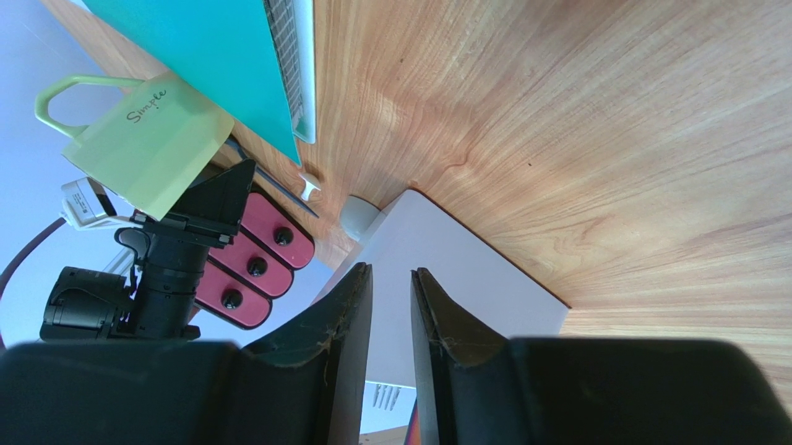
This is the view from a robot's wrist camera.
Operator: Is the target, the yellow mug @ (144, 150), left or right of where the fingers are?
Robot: Left
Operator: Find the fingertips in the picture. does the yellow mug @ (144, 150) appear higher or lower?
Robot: Higher
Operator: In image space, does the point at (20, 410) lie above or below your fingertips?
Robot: Below
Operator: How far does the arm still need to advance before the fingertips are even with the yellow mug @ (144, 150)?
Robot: 14.6 cm
